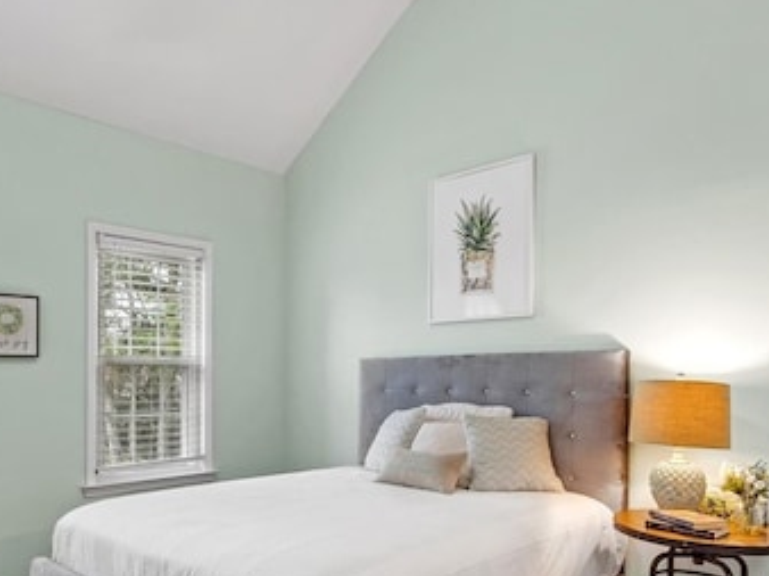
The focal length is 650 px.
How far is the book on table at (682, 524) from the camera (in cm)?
246.9
